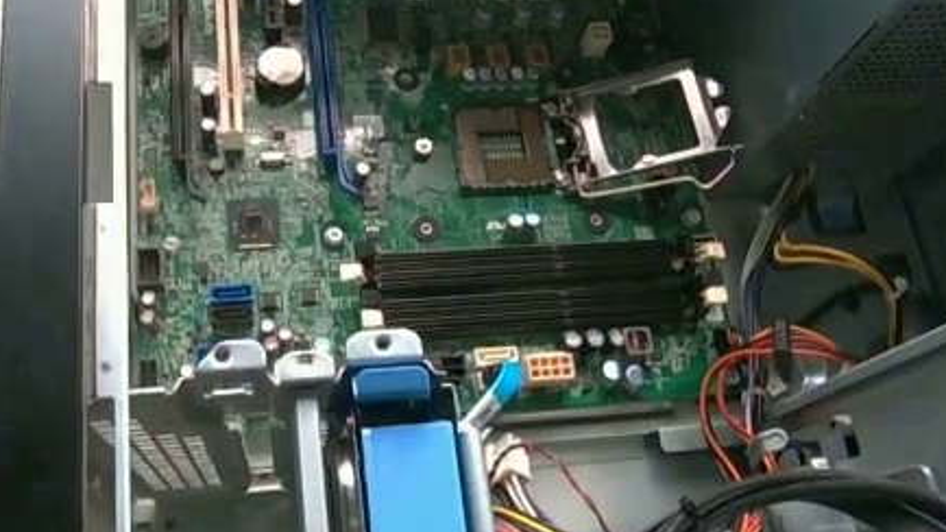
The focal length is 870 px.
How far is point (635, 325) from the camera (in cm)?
36.4
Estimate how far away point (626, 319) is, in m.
0.361
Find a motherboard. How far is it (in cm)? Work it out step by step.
Position in the image: (365, 116)
Edge pixels: (141, 165), (697, 169)
Span in pixels = sqrt((697 - 141)**2 + (169 - 165)**2) = 556 px
Physical span ~ 24.2 cm
Depth = focal length * physical span / span in pixels = 870 * 24.2 / 556 = 37.9 cm
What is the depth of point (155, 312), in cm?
34.0
